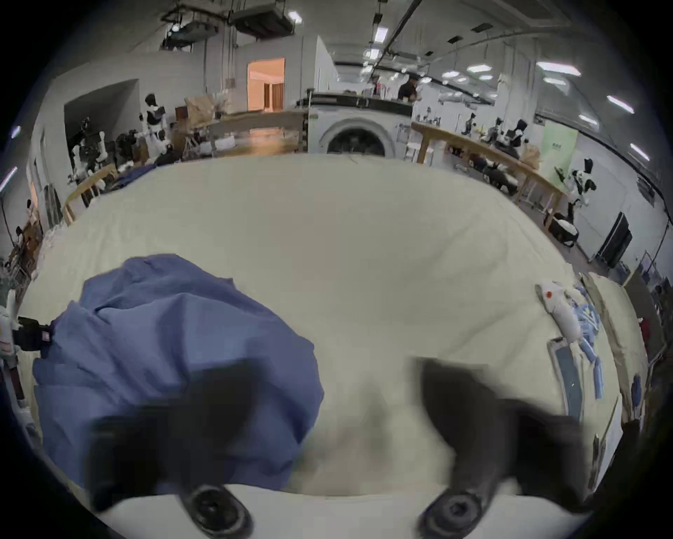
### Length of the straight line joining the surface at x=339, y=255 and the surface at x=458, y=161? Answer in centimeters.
567.1 centimeters

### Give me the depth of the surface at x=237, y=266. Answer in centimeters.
23.1 centimeters

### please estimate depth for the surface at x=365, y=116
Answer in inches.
34.5 inches

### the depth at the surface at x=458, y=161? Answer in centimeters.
405.4 centimeters

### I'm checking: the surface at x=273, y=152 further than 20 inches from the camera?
yes

